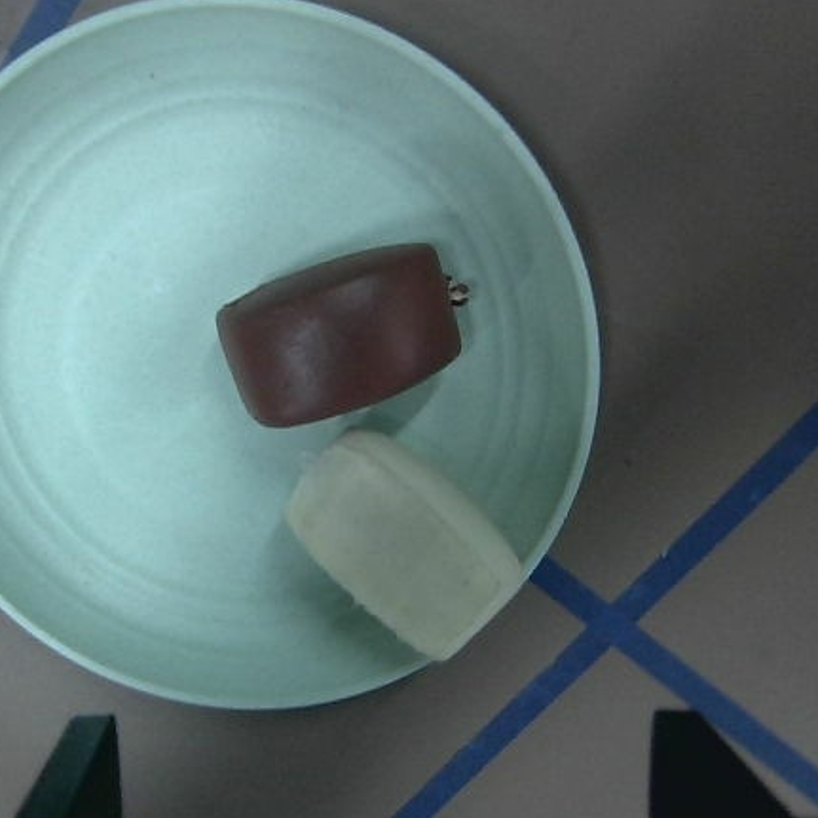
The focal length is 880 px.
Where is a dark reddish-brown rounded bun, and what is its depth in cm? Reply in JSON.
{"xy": [340, 334], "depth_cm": 21.6}
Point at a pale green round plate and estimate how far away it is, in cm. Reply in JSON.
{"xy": [38, 439], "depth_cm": 26.8}
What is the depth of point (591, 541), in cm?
26.6
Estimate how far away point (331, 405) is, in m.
0.222
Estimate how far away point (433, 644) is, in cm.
22.5
